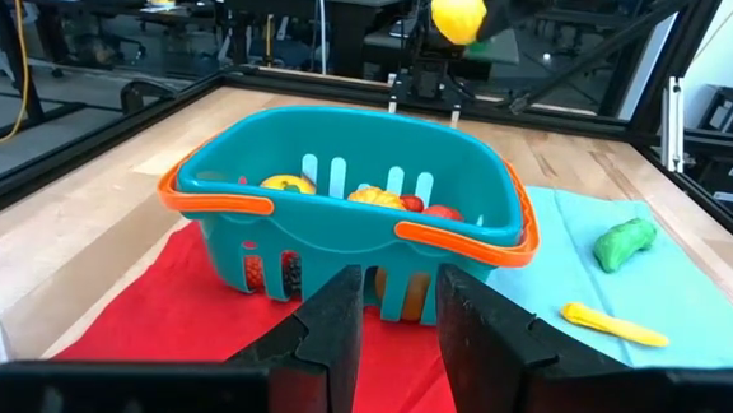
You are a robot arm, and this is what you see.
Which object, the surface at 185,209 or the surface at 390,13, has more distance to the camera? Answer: The surface at 390,13.
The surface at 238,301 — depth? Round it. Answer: ~29 cm.
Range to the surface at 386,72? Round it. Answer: ~105 cm.
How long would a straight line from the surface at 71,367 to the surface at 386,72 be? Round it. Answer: ~108 cm.
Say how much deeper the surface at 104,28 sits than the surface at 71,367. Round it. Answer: ~347 cm.
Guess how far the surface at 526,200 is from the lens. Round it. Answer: ~29 cm.
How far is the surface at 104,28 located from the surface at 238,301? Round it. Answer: ~418 cm.
